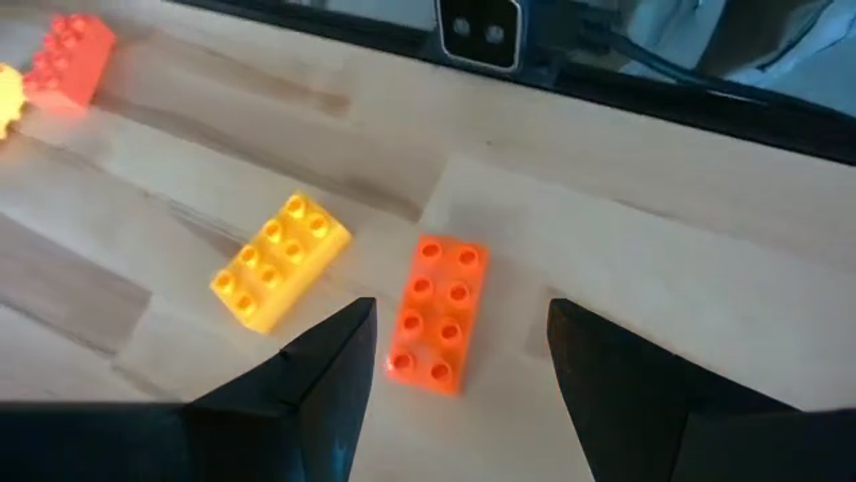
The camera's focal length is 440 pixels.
As viewed by the camera, the gripper fingers sit, relative to the orange block at (425, 360), on the right.
To sit at the horizontal centre of the frame, the yellow brick at (277, 265) should move right.
Looking at the image, the yellow brick at (277, 265) is positioned relative to the orange block at (425, 360) in this vertical direction: up.
